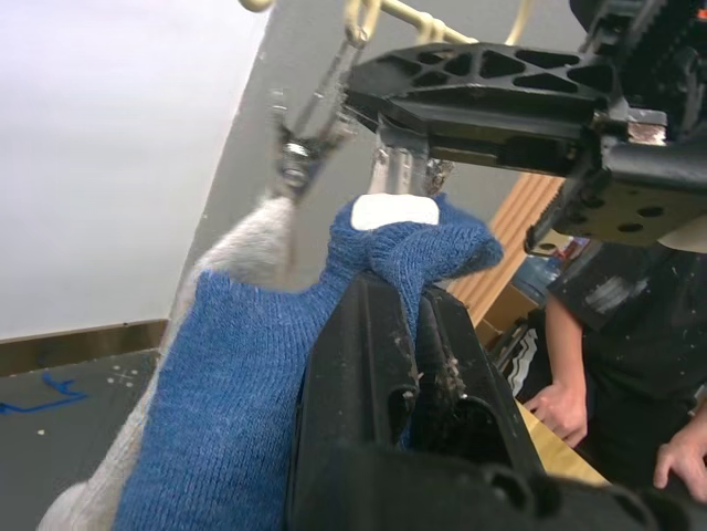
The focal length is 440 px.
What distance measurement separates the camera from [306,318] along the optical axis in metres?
0.092

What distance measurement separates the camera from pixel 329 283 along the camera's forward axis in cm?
9.9

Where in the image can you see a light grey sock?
(238, 250)

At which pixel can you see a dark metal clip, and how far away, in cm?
[403,166], 11.2 cm

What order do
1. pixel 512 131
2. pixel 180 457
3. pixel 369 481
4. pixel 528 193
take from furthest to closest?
pixel 528 193, pixel 512 131, pixel 180 457, pixel 369 481

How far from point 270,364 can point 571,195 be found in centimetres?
8.2

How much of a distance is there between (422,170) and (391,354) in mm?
60

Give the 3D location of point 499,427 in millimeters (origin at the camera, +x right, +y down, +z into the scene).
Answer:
(20, 22, 60)

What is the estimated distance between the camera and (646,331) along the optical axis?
0.855m

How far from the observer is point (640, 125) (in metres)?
0.098

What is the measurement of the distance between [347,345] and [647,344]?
0.990 metres

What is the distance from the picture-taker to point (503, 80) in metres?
0.106

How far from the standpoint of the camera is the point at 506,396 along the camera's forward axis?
6.6 cm

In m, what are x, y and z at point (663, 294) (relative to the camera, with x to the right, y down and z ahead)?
(0.603, 0.054, 0.839)

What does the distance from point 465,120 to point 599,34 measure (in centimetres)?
3.9

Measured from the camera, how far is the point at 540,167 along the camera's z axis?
0.115 metres

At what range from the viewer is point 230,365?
0.085 m

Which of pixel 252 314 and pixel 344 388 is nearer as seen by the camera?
pixel 344 388

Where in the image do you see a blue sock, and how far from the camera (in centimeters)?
(238,387), 8.1 centimeters

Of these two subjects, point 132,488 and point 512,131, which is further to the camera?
point 512,131
